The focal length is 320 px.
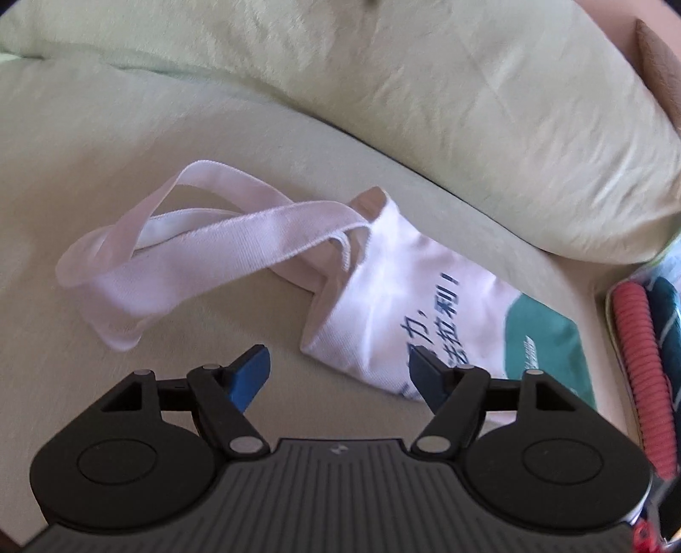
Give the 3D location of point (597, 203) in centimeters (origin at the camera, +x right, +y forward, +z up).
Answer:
(45.1, 42.5, 14.4)

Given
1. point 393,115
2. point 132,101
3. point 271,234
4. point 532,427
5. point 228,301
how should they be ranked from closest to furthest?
point 532,427 → point 271,234 → point 228,301 → point 132,101 → point 393,115

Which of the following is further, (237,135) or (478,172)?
(478,172)

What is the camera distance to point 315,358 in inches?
7.53

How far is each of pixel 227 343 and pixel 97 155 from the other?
226mm

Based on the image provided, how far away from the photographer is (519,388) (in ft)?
0.280

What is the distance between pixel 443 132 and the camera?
0.400 m

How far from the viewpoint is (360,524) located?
4.2cm

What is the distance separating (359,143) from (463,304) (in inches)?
11.42

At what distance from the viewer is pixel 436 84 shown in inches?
13.93

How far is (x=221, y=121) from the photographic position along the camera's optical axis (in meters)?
0.320

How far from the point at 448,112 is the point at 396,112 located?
0.073m

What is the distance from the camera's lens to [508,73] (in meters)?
0.323

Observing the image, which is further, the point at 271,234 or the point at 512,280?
the point at 512,280

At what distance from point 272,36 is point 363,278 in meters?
0.380

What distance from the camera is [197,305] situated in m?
0.177

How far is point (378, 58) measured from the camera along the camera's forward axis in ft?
1.118

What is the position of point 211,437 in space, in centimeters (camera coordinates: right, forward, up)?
(-3.2, 6.6, -3.7)

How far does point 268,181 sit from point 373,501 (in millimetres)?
283

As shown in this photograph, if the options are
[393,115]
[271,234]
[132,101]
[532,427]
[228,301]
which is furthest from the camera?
[393,115]

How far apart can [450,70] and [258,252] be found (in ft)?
1.256

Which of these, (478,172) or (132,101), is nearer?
(132,101)

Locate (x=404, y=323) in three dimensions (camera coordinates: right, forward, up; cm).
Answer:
(4.0, 21.3, -2.7)
